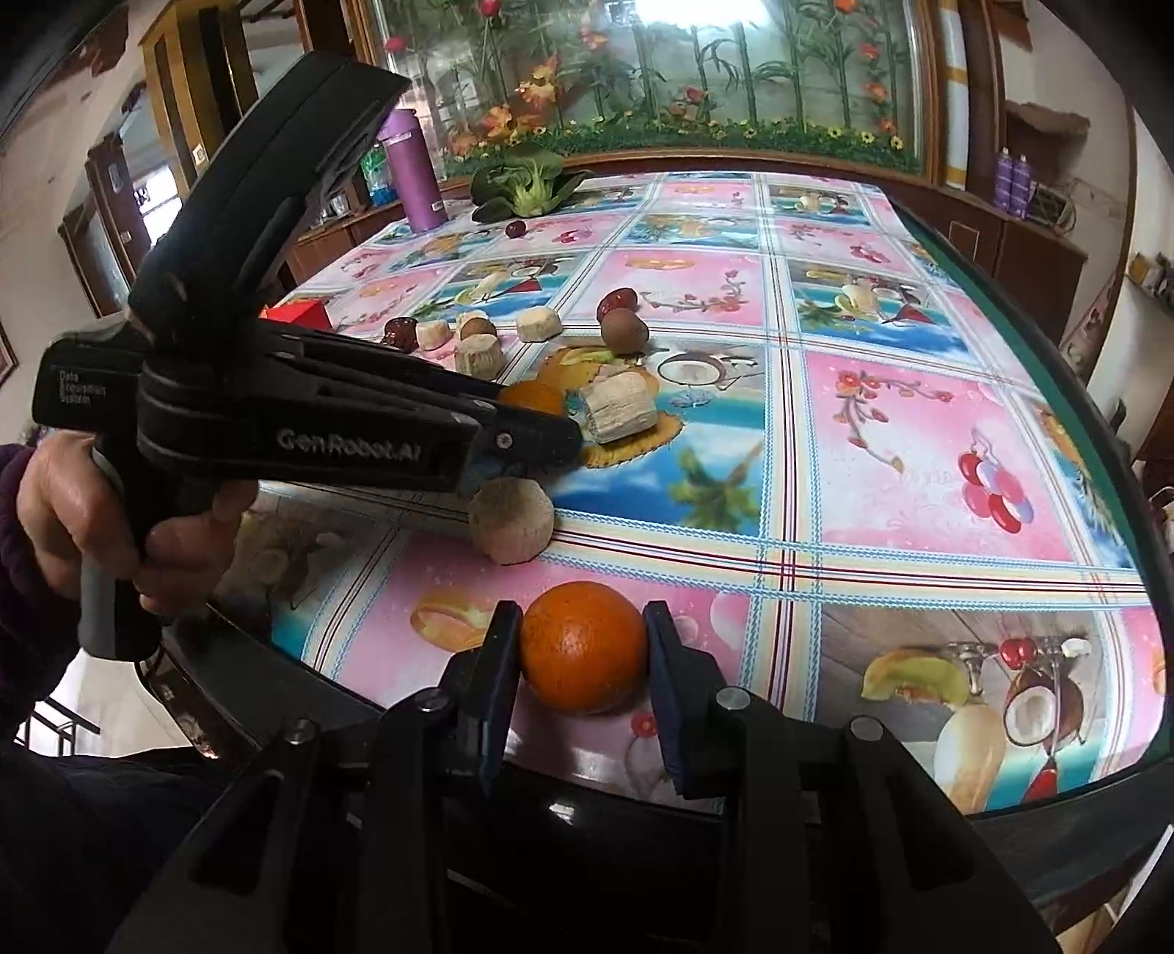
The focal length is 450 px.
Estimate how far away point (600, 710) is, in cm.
10.1
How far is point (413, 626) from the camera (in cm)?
13.7
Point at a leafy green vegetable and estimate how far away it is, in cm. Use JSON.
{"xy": [527, 183], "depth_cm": 46.0}
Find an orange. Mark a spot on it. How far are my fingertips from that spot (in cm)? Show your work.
Where the fingertips would meet: pixel (585, 621), depth ≈ 12.9 cm
Orange: pixel (585, 641), depth ≈ 9.8 cm
Forward = object depth − fingertip depth = 9.8 − 12.9 = -3.1 cm
Right of the fingertips ≈ 0.0 cm
Down from the fingertips ≈ -0.4 cm
Distance = √(forward² + right² + down²) = √((-3.1)² + 0.0² + (-0.4)²) = 3.1 cm
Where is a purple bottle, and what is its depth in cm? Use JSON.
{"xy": [401, 137], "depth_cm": 46.9}
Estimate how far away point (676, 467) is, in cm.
17.0
